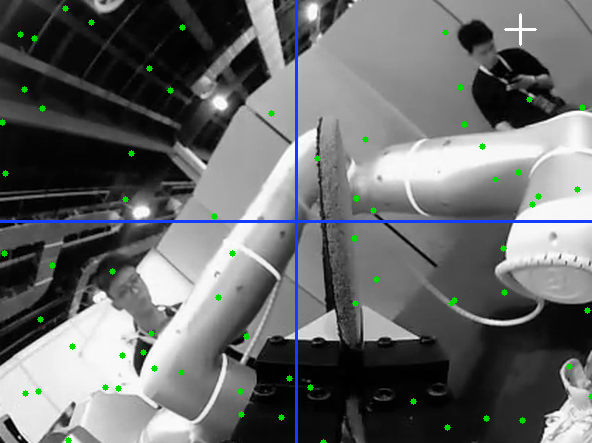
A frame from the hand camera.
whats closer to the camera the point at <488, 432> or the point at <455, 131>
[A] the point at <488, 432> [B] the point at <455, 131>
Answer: A
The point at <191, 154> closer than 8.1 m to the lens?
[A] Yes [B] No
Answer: A
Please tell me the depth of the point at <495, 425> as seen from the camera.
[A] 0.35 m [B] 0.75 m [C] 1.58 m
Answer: A
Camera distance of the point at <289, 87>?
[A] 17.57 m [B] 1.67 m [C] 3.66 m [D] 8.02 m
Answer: B
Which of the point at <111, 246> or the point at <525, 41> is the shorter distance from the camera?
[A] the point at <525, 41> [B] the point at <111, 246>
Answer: A
